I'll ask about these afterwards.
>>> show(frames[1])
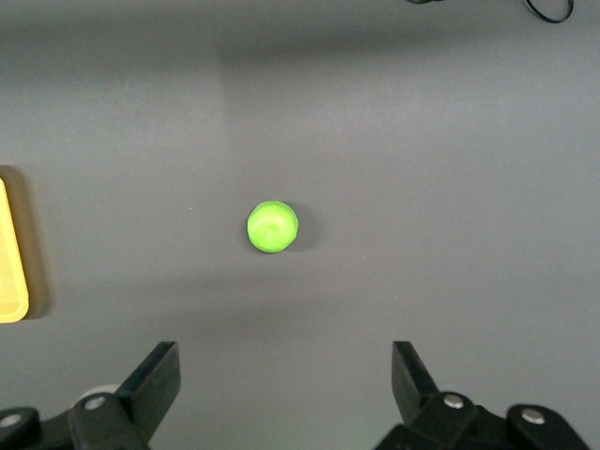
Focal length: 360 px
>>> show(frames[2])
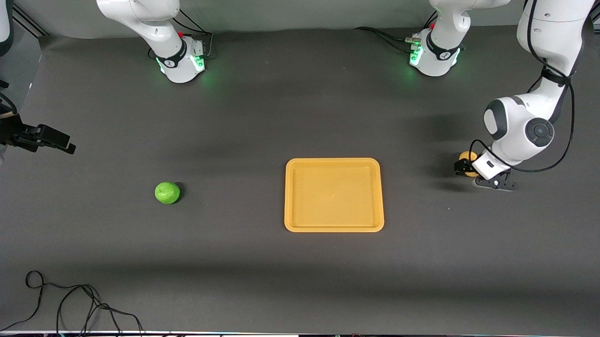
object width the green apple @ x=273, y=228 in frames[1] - 76 mm
